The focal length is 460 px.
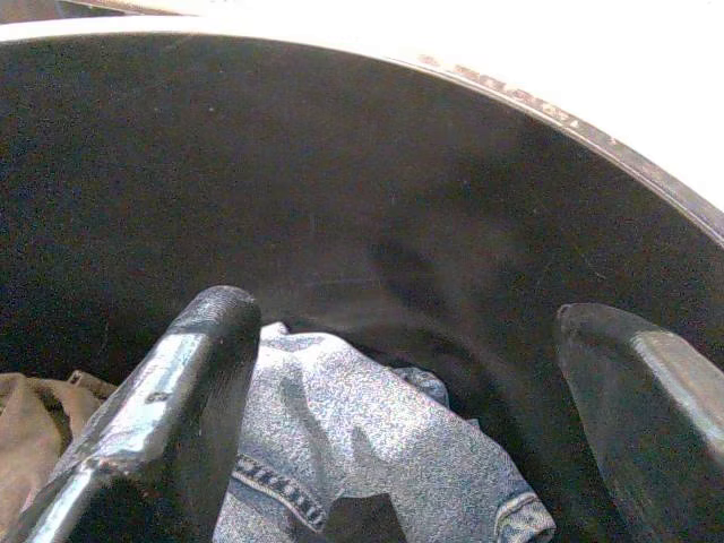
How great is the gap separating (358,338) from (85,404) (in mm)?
132

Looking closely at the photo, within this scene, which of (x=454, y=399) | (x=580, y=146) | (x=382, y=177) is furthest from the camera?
(x=454, y=399)

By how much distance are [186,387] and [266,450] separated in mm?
188

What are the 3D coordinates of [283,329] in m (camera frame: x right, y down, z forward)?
(-0.048, 0.033, 0.264)

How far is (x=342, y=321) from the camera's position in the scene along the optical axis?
25.1 cm

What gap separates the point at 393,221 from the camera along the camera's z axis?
0.629 ft

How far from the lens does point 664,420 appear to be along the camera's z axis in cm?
6.5

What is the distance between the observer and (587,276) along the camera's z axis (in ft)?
0.472

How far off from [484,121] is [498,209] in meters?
0.033

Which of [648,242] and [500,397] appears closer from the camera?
[648,242]

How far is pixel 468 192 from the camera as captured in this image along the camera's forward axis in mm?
160

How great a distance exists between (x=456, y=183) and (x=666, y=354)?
4.01 inches

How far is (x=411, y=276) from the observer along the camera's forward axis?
21.2cm

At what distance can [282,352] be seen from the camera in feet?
0.867

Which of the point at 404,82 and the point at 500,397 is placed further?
the point at 500,397

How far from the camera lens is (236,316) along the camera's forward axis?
3.33 inches

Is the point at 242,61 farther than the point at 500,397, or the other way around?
the point at 500,397

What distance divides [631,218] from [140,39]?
0.152 metres

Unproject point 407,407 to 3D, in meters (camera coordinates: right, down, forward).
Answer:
(0.022, 0.070, 0.236)

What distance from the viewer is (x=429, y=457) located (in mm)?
228

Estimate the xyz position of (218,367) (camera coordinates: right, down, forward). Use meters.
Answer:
(-0.023, 0.015, 0.072)

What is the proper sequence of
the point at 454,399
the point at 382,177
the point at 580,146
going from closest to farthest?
the point at 580,146
the point at 382,177
the point at 454,399

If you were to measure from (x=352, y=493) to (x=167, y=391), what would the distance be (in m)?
0.200
